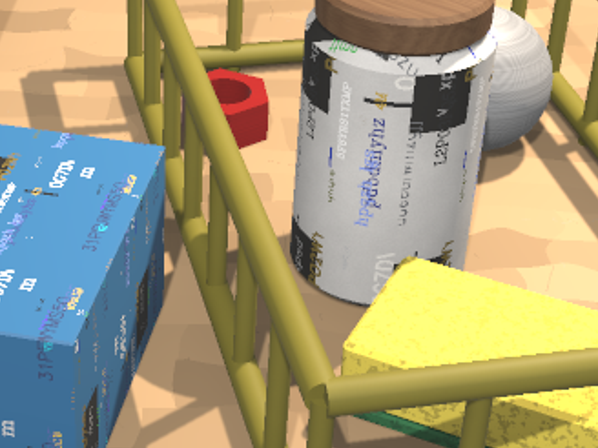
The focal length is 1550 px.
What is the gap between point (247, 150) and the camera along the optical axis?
71.8cm

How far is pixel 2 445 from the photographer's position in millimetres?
503

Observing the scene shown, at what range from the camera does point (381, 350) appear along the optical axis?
550 millimetres

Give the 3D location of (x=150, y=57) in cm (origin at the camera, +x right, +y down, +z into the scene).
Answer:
(-6.8, -7.6, 70.7)

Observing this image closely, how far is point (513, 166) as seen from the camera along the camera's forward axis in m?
0.720

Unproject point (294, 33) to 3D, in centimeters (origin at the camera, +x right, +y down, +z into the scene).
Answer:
(-0.3, -10.0, 81.9)

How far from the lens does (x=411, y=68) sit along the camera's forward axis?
0.558 m

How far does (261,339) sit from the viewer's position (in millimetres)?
602

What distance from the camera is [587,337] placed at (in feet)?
1.848

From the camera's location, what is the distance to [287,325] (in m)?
0.481
